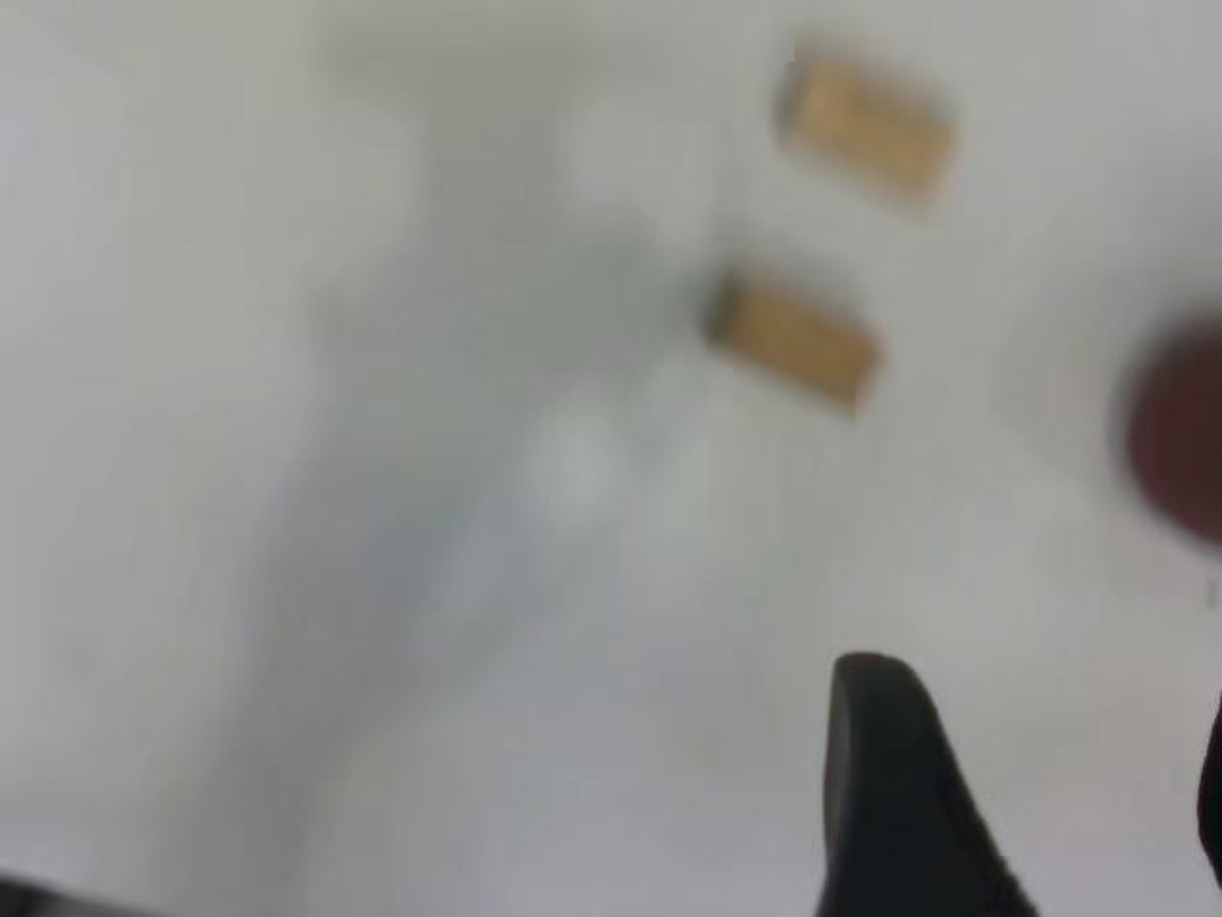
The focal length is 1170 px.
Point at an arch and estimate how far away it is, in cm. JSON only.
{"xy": [793, 342], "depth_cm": 45.9}
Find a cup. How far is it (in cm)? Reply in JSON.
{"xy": [1175, 430], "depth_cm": 48.9}
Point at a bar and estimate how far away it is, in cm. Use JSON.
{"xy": [869, 125], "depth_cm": 47.3}
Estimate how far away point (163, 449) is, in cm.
47.1
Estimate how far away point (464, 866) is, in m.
0.514
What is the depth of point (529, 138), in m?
0.461
